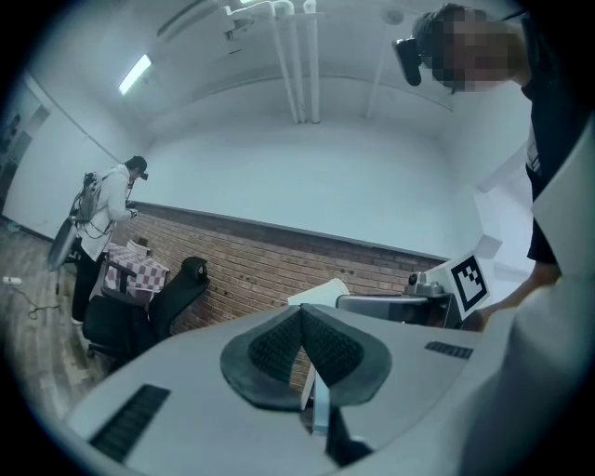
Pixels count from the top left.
[request] In this picture, how far from the camera is point (286, 178) (centimetres)? Roughly is fine.
[reply] 117 cm.
[request] Say whether point (380, 244) sits closer to the lens than point (229, 150) does. Return a boolean.
[reply] True
[request] What's the z-distance of point (313, 109) from the camera (centimetres)? Roughly is fine.
[reply] 123 cm.
[request] Which one is more in the foreground, point (349, 341) or point (209, 292)?
[reply] Point (349, 341).
